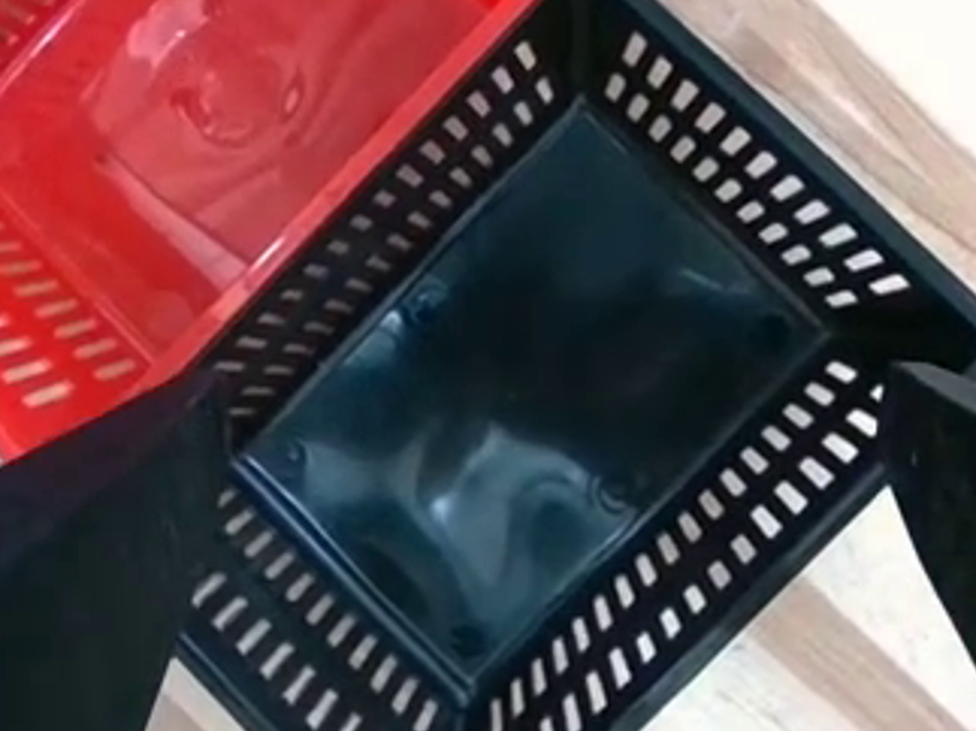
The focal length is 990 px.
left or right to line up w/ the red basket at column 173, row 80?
left
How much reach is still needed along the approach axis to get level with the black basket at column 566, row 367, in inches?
4.6
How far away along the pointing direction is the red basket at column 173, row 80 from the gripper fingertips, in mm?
152
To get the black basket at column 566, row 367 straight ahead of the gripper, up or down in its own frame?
down
